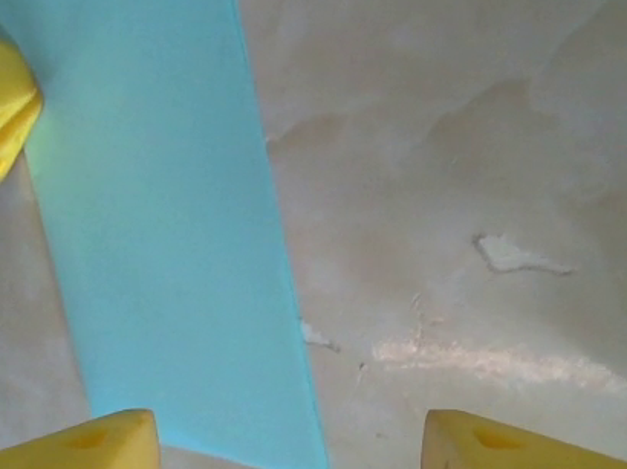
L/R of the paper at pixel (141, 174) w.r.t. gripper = Left.
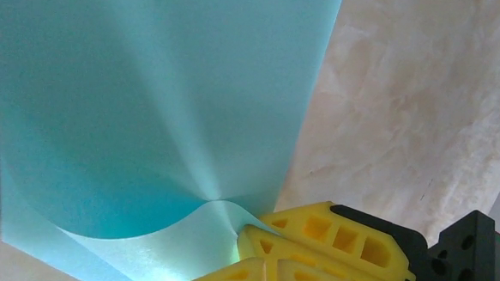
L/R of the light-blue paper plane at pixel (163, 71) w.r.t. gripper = Left.
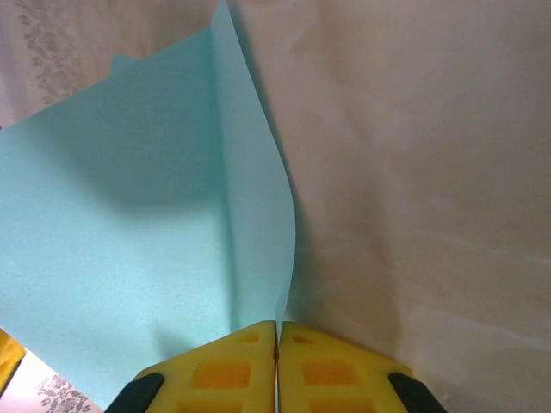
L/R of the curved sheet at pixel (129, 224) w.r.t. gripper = Left.
